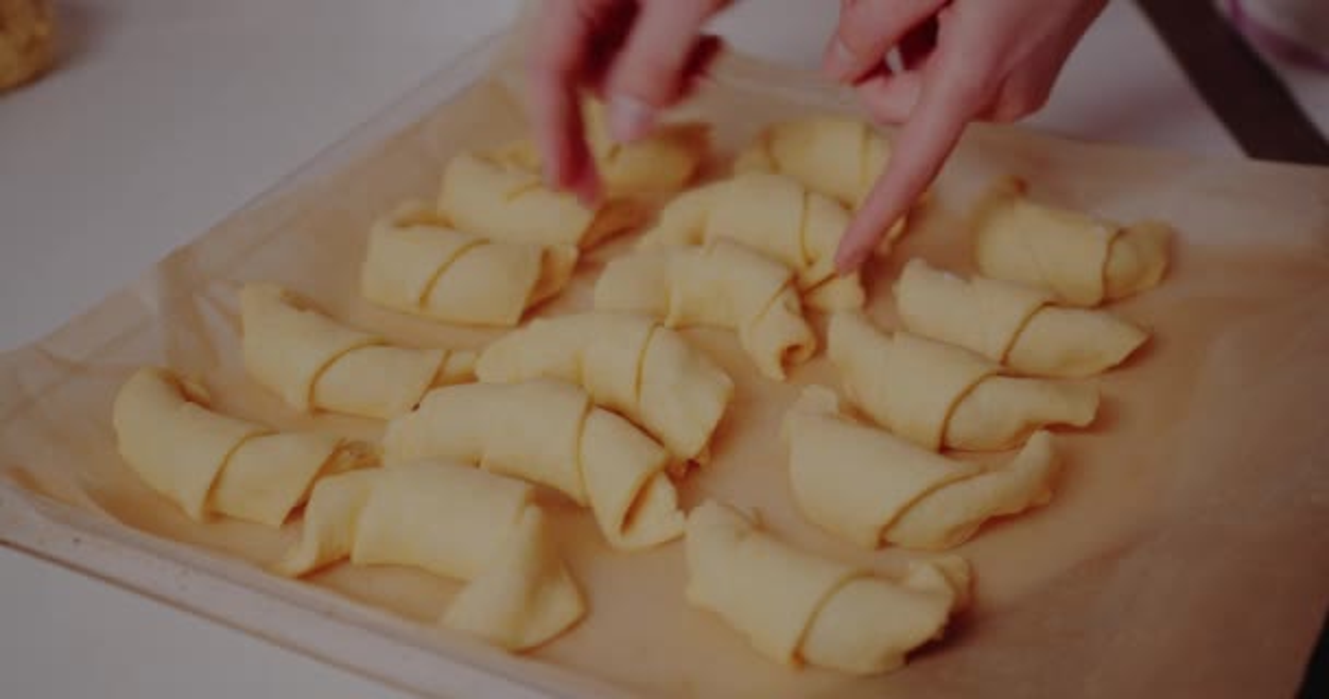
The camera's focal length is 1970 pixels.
Where along the depth axis is the unbaked croissant seen at x=449, y=545, counting from the camera? Answer in a sentence.
The camera sees the unbaked croissant seen at x=449, y=545 at a depth of 0.592 meters.
does the surface at x=204, y=599 exceed 0.85 meters in distance from the camera
(yes/no)
no
0.4 meters — is the surface at x=1142, y=405 closer than that to the camera? (yes/no)
no
At what distance from the camera does the surface at x=1288, y=536 appear? Answer in a sentence.
The camera's distance to the surface at x=1288, y=536 comes out to 0.573 meters.
Give me the range from the camera to the surface at x=750, y=341. Answer in a sentence.
The z-distance from the camera to the surface at x=750, y=341 is 0.681 meters.
The surface at x=1288, y=536 is how far from the unbaked croissant seen at x=449, y=545? Answer in a sentence.
Taking depth into account, the unbaked croissant seen at x=449, y=545 and the surface at x=1288, y=536 are 0.247 meters apart.
